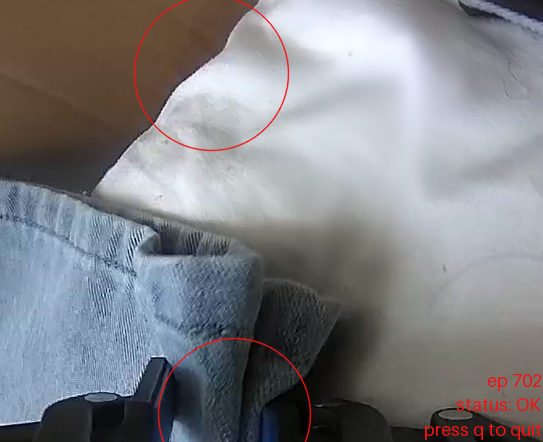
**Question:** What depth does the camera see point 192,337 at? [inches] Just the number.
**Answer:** 4.6

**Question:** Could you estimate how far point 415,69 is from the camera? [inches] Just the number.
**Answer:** 6.0

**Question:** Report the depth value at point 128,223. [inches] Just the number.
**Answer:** 7.3

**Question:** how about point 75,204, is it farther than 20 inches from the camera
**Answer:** no

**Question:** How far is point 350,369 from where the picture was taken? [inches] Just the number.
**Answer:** 5.3

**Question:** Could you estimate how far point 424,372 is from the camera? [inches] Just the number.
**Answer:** 4.8

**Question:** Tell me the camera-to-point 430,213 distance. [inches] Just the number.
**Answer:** 5.4

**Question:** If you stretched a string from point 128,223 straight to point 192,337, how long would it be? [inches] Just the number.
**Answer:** 3.1

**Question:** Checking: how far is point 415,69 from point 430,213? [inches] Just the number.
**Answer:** 1.6

